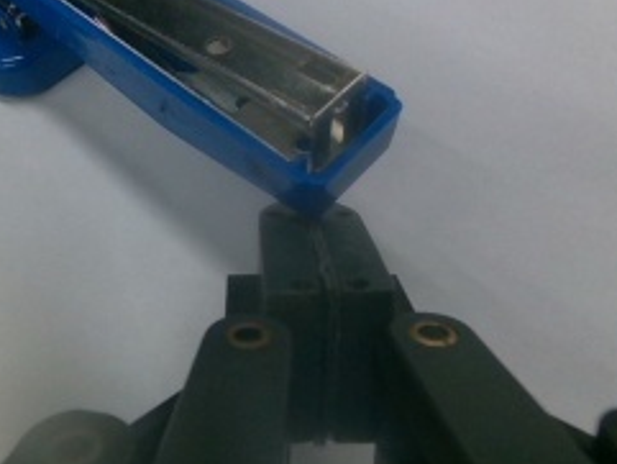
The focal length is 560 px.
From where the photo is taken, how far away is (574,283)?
12.3 centimetres

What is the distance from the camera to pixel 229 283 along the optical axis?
0.084 meters

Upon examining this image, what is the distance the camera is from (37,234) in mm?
117

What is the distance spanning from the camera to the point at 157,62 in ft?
0.330

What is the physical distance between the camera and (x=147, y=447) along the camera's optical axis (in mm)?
57

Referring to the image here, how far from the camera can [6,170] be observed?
0.404 feet

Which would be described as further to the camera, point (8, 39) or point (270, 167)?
point (8, 39)

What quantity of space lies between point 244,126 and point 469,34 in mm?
91

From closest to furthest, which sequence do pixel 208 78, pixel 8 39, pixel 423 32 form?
pixel 208 78 < pixel 8 39 < pixel 423 32

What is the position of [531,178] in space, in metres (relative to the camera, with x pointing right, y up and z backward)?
(0.052, 0.013, -0.135)

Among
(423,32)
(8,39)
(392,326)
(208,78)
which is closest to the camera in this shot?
(392,326)

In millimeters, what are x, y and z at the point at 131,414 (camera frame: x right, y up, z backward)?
(-33, -34, -102)

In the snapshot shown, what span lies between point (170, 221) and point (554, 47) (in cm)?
11.4

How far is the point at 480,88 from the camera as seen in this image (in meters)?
0.147

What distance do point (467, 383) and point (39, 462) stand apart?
0.045 metres

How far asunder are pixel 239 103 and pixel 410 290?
0.175 feet

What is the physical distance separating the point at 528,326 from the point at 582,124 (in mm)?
58

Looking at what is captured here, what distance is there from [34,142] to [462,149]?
103 millimetres

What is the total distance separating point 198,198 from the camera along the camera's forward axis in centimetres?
12.4

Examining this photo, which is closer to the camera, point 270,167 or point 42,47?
point 270,167

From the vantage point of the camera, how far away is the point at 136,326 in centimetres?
11.0

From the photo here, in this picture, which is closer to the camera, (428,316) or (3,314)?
(428,316)

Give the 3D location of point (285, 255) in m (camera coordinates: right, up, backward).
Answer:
(-0.004, -0.003, -0.083)
